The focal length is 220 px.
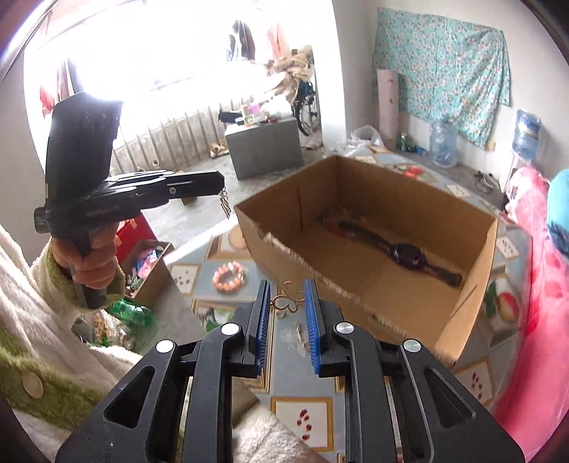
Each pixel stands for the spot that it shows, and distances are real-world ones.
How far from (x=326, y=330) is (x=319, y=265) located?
0.758ft

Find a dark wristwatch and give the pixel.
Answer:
[405, 254]

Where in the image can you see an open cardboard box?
[473, 285]

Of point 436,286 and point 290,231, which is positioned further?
point 290,231

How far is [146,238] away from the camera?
3.765 feet

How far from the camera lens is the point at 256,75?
2242mm

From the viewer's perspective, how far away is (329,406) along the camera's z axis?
0.547ft

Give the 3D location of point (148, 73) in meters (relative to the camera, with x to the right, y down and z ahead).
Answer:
(-1.450, -1.648, 1.421)

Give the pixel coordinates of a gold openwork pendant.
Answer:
(289, 298)

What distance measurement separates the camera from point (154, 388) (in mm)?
42

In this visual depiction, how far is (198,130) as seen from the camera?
216.2 centimetres

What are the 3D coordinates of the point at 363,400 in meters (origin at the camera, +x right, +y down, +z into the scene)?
(0.020, 0.045, 0.044)

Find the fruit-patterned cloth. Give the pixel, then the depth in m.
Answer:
(305, 420), 0.158 m

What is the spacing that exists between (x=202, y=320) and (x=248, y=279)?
92 millimetres

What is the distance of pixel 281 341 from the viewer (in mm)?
232

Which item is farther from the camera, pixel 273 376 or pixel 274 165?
pixel 274 165

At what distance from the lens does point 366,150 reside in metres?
0.632

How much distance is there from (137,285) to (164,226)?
1.925ft

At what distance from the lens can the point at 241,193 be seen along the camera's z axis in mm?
1513

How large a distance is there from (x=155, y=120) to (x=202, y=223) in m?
1.485

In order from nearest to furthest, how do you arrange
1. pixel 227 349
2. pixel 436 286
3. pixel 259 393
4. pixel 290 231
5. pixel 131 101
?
pixel 227 349, pixel 259 393, pixel 436 286, pixel 290 231, pixel 131 101
